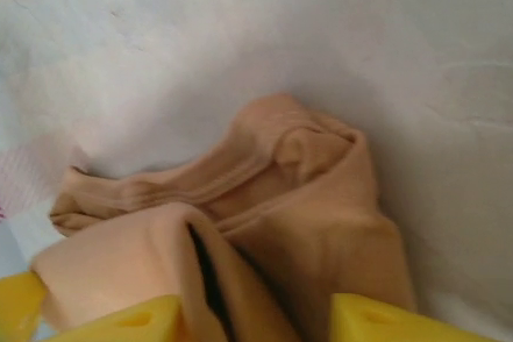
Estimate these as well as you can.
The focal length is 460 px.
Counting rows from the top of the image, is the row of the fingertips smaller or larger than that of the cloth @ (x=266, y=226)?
Larger

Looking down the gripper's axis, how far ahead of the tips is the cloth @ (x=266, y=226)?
Roughly 1.4 cm

